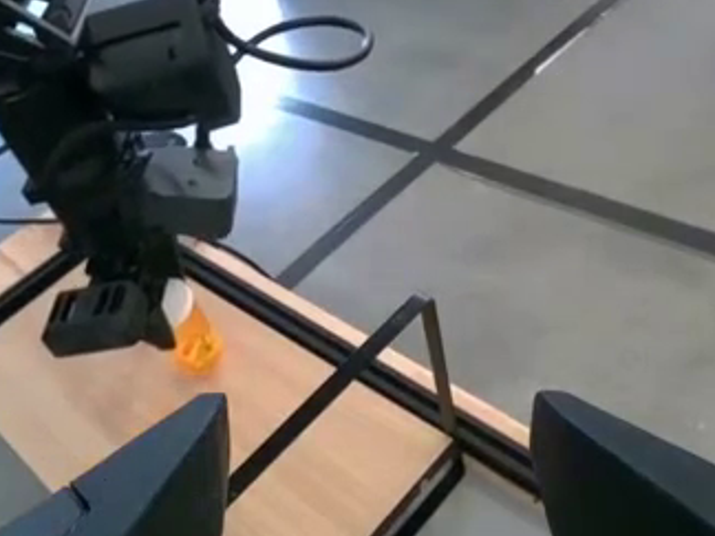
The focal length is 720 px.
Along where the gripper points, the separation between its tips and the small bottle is 39.3 centimeters.
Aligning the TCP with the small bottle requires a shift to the left.
